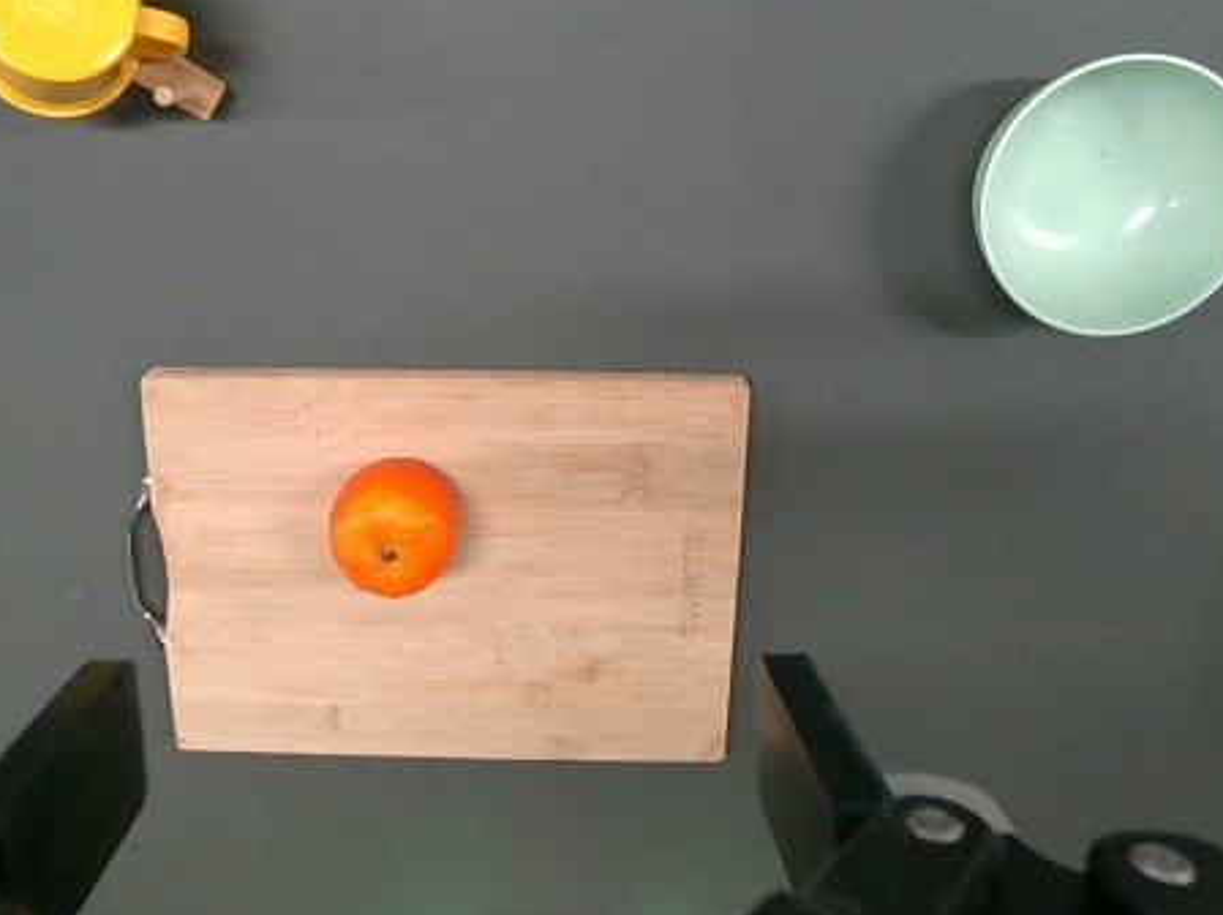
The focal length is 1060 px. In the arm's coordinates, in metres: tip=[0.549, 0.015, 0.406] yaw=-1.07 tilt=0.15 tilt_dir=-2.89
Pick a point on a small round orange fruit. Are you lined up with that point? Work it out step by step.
Small round orange fruit: at (393, 513)
Going straight down, the gripper lands at: (528, 265)
Gap right in the picture ≈ -0.069 m
Gap up in the picture ≈ -0.114 m
Picture right, in the arm's axes = (cos(yaw), sin(yaw)) = (cos(-1.07), sin(-1.07)) = (0.480, -0.877)
Picture up, in the arm's axes = (-sin(yaw), cos(yaw)) = (0.877, 0.480)
Move = gap right · picture right + gap up · picture up = -0.069 · (0.480, -0.877) + (-0.114) · (0.877, 0.480) = (-0.133, 0.006) m
New position = tip + move = (0.549, 0.015) + (-0.133, 0.006) = (0.416, 0.021) m
Distance to move = √((-0.133)² + 0.006²) = 0.133 m
Lined up (within 0.02 m)? 0.133 ≥ 0.02, so no
